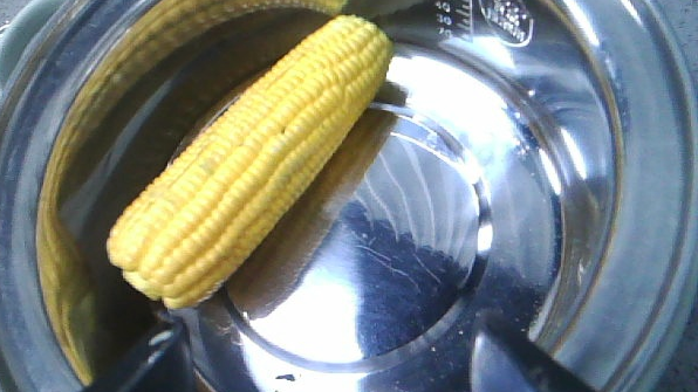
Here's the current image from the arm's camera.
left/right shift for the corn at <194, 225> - left: 52 mm
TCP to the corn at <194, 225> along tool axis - 113 mm
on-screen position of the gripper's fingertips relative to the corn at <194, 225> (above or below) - below
